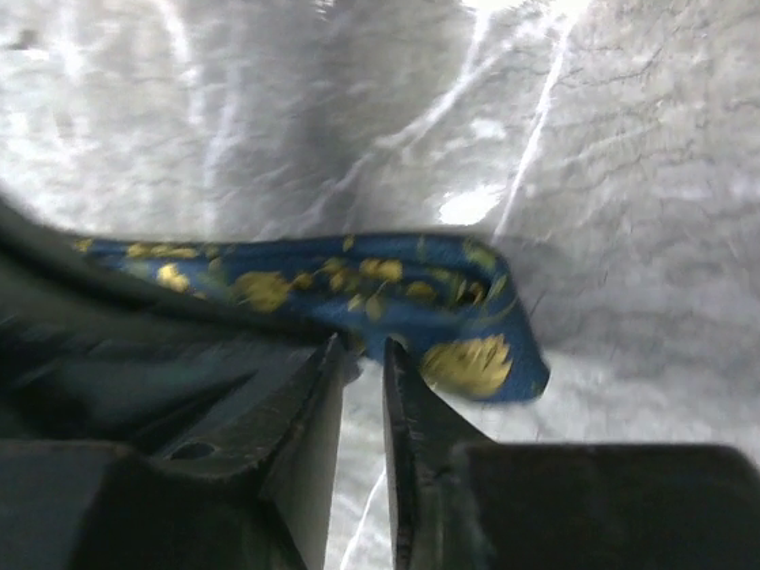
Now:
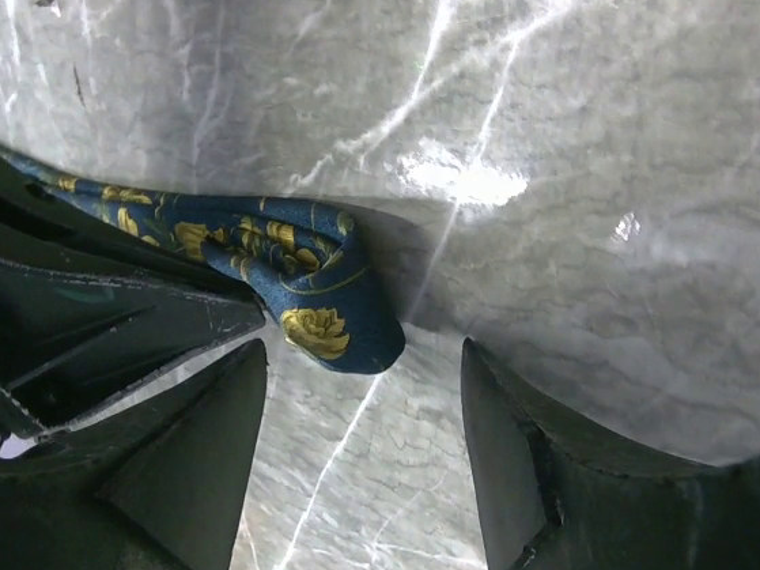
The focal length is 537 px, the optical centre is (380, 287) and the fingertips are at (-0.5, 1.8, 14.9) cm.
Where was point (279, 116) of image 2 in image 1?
[308, 123]
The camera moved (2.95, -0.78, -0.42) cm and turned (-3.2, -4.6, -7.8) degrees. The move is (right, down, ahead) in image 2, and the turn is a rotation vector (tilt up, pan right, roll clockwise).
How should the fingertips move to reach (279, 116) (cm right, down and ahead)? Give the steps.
Match in image 1: (308, 123)
Lens distortion: small
Without the rotation = (308, 123) rotated by (3.2, 4.6, 7.8) degrees = (376, 85)
Shift in x = 376 - 279 = 97 px
Pixels from centre = 376 - 380 = -4 px
Depth = (focal length * move right - pixels from centre * move ahead) / shift = (537 * 2.95 - (-4) * (-0.42)) / 97 = (1584.15 - 1.68) / 97 = 1582.47 / 97 = 16.3 cm
Right of the camera = (x - centre x) * depth / focal length = (279 - 380) * 16.3 / 537 = -3.1 cm
Down from the camera = (y - centre y) * depth / focal length = (116 - 287) * 16.3 / 537 = -5.2 cm
From the fingertips = (right, down, depth) - fingertips = (-3.1, -5.2, 16.3) - (-0.5, 1.8, 14.9) = (-2.6, -7.0, 1.4) cm
Would closing now pinch that exact spot? no
